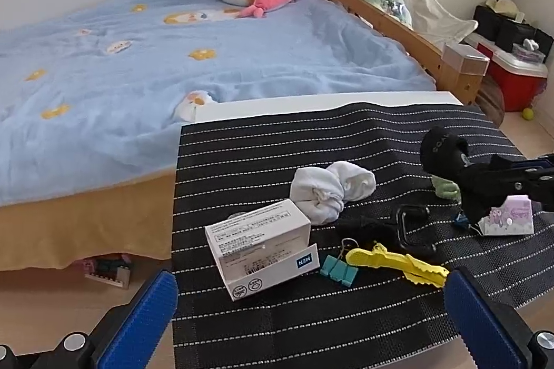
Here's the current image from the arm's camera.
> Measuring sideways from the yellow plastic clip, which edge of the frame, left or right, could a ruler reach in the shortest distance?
right
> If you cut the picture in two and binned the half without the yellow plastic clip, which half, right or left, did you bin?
left
